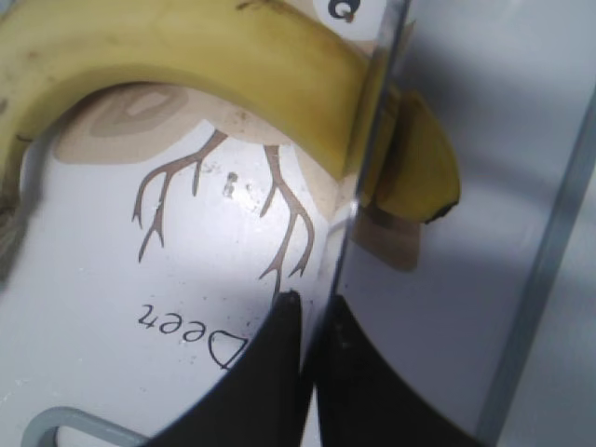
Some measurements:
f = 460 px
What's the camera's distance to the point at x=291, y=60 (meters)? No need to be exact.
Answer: 0.12 m
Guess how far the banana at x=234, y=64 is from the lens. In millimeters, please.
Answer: 127 mm
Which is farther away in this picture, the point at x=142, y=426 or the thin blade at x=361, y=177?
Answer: The point at x=142, y=426
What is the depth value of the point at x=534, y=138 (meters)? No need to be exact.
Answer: 0.15 m
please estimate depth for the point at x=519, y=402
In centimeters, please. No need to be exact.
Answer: 16 cm
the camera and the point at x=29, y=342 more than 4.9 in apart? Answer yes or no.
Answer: Yes
